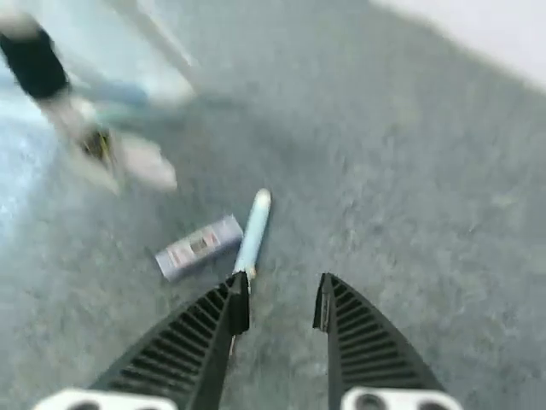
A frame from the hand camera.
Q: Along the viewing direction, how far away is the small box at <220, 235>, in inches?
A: about 11.0 inches
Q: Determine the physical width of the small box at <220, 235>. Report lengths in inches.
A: about 0.9 inches
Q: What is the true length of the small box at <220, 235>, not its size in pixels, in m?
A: about 0.062 metres
